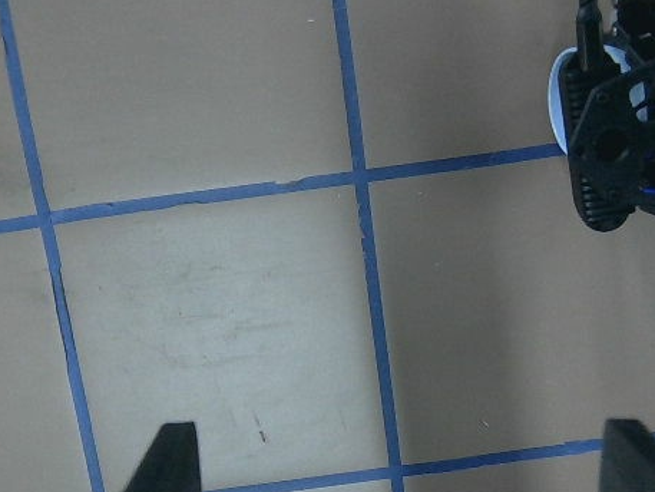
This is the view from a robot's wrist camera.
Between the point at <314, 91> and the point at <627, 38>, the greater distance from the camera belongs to the point at <314, 91>.
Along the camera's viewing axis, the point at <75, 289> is 51.9 centimetres out.
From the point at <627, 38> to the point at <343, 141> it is 20.7 centimetres.
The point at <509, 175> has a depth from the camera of 50.2 centimetres.
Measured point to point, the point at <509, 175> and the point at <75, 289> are 34.1 centimetres apart.
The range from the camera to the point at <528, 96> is 49.4 centimetres.
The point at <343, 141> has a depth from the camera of 50.0 centimetres.
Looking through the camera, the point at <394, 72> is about 49.3 centimetres away.
